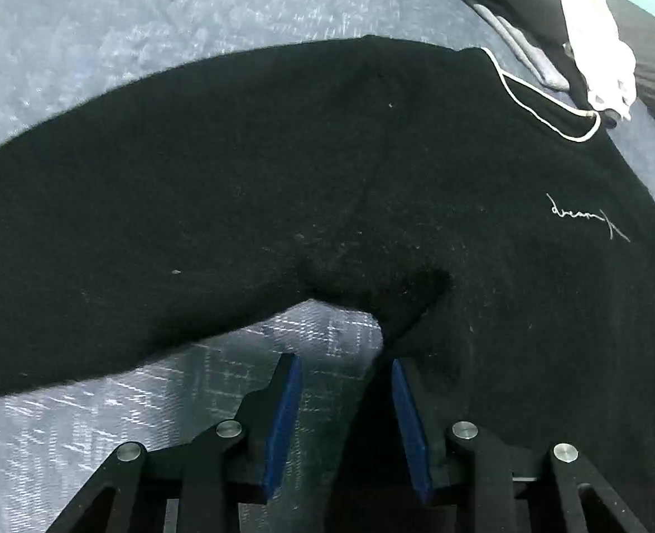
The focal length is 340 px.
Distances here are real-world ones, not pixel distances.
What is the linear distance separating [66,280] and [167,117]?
8.6 cm

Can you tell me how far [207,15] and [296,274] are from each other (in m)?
0.23

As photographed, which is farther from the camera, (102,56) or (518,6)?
(518,6)

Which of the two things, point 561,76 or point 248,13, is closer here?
point 248,13

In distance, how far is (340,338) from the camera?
0.14 meters

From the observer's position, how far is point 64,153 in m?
0.12

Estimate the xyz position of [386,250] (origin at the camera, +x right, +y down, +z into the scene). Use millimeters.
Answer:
(24, -7, 140)

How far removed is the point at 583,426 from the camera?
144mm

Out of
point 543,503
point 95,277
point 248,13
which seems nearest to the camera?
point 543,503

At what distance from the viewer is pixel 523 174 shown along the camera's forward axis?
0.20 metres

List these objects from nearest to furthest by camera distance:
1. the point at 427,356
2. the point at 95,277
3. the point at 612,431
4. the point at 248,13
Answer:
1. the point at 95,277
2. the point at 427,356
3. the point at 612,431
4. the point at 248,13

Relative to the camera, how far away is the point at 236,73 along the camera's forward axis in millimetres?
158

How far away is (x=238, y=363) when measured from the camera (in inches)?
4.86

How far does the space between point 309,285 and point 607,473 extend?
23.2 centimetres

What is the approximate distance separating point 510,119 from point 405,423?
9.36 inches

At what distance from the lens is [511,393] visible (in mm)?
141

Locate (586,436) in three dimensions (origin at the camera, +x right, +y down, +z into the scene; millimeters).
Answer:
(154, 102, 143)

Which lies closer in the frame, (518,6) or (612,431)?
(612,431)

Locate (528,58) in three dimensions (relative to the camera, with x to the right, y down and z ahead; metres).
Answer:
(0.262, -0.279, 0.336)

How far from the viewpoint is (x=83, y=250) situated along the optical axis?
0.11 metres

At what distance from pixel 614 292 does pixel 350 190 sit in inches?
8.54

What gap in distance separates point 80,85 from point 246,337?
18.8 centimetres

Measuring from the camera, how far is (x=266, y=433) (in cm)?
7.4
